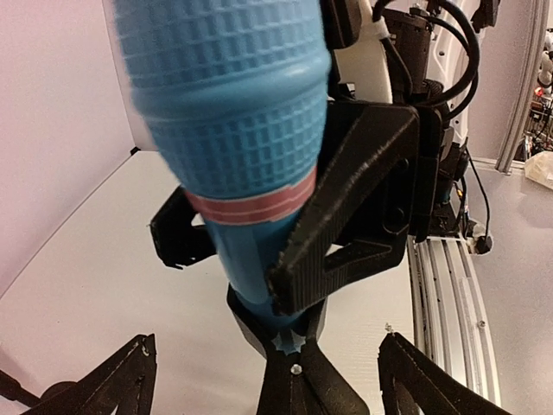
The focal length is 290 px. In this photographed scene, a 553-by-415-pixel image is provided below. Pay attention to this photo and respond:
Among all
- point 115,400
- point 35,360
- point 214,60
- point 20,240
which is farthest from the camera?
point 20,240

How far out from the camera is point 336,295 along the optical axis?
39.6 centimetres

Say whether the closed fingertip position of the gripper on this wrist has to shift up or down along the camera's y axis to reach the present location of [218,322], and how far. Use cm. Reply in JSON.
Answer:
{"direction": "down", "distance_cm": 10.9}

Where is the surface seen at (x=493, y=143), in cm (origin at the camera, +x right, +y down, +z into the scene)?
(58.3, -15.4, 59.7)

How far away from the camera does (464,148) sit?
413mm

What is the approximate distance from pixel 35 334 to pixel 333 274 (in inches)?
19.97

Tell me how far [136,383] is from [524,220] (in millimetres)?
698

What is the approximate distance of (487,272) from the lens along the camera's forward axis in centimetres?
38.0

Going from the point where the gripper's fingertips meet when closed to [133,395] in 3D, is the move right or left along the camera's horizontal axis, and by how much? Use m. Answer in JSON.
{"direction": "left", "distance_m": 0.045}

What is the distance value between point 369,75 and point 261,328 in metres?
0.12

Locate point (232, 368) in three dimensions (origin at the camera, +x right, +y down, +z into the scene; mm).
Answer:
(-44, 202, 318)

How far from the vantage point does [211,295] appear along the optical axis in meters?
0.41

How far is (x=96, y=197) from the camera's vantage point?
63.0 cm

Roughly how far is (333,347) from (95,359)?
0.32 metres

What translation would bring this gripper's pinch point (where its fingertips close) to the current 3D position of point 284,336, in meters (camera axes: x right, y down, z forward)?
(0.006, -0.003, 0.009)

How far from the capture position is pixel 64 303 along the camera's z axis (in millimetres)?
392

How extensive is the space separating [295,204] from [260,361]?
322 mm

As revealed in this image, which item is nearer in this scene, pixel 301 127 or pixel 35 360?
pixel 301 127

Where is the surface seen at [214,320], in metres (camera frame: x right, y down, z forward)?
(-0.073, 0.160, 0.375)

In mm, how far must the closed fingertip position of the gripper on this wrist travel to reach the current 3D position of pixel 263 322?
12

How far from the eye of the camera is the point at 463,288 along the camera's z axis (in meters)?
0.36

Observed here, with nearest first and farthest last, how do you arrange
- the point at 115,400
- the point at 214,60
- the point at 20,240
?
the point at 214,60, the point at 115,400, the point at 20,240

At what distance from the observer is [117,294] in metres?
0.41

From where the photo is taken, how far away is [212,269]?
0.45 meters

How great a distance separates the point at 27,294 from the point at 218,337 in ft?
1.26

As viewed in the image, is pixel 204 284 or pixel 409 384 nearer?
pixel 409 384
